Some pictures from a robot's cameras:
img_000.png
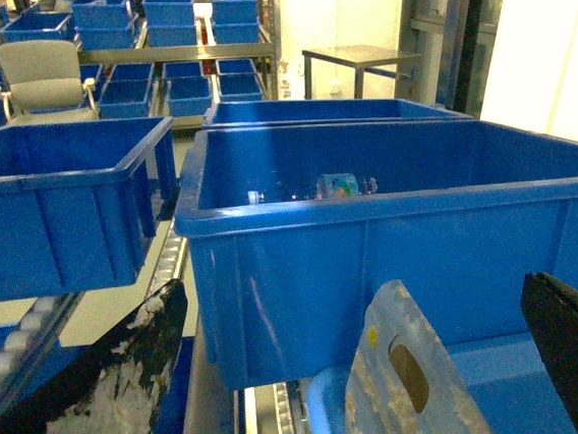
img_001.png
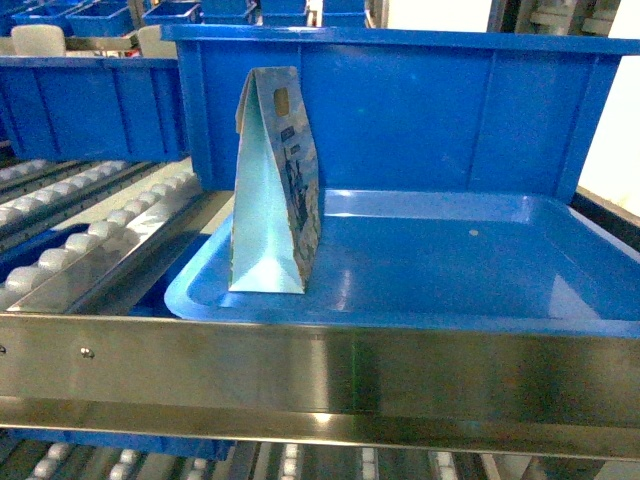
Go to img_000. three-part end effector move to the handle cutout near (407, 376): 0.04 m right; 0.12 m down; 0.06 m forward
